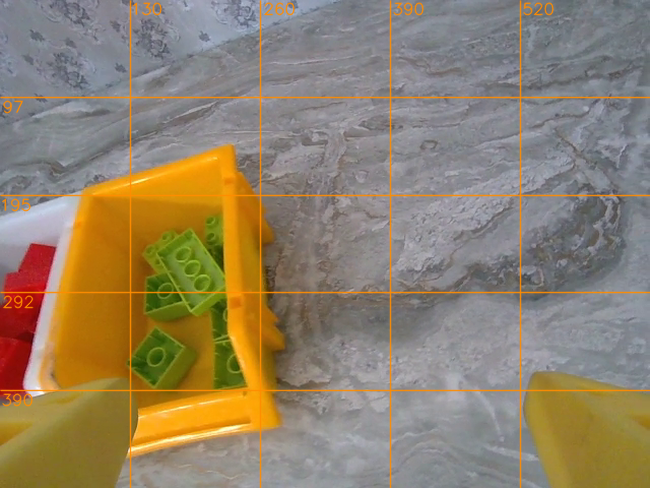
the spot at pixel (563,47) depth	35.2 centimetres
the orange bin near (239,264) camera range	22.4 centimetres
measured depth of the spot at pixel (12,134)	51.1 centimetres
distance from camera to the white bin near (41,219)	29.5 centimetres
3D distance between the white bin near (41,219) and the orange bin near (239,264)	18.2 centimetres
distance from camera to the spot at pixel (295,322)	28.3 centimetres
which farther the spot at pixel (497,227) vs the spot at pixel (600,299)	The spot at pixel (497,227)
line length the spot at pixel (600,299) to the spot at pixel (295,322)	19.6 centimetres
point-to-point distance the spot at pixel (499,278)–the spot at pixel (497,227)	4.0 centimetres
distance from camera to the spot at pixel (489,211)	28.8 centimetres
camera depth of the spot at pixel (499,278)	26.2 centimetres
